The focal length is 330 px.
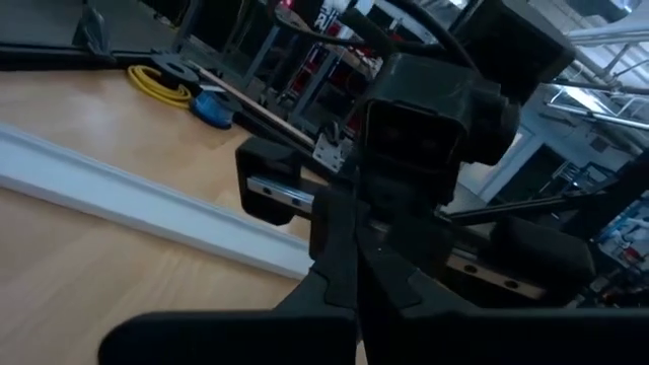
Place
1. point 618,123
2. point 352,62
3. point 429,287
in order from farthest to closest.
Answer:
point 618,123 → point 352,62 → point 429,287

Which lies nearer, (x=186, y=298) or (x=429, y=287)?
(x=429, y=287)

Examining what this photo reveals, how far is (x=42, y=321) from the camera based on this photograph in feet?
0.490

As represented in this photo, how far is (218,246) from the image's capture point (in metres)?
0.252

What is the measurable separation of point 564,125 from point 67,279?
539.4 cm

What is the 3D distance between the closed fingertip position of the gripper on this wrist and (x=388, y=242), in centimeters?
5.6

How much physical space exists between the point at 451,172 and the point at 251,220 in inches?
8.05

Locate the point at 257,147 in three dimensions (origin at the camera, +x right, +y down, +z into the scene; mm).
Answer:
(-41, -22, 195)

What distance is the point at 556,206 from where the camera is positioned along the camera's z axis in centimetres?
53.4

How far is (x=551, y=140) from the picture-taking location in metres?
4.397

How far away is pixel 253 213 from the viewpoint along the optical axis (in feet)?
0.725

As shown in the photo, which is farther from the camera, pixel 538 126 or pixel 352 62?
pixel 538 126

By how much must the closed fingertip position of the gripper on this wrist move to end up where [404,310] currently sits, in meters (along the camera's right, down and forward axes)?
(0.004, 0.004, -0.050)

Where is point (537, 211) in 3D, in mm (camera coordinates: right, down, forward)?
(350, 43, 539)

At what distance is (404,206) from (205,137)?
1.040 feet

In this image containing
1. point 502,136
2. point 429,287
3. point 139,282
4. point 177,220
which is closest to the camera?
point 429,287

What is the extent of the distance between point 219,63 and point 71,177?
3.154 meters

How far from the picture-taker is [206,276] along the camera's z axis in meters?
0.230

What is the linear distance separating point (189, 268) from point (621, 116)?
5480 millimetres

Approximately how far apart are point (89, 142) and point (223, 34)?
3.607 metres

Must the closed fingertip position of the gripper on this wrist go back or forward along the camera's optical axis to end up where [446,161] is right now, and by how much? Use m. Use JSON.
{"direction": "forward", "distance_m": 0.061}

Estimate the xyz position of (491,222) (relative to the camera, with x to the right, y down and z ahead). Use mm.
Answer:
(279, 63, 554)

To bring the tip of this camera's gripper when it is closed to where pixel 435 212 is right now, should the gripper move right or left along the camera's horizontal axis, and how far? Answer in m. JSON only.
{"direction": "right", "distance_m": 0.050}

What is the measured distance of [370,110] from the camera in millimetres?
154

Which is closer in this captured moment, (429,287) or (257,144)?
(429,287)

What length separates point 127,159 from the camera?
28.6cm

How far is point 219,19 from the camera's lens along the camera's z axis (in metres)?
3.375
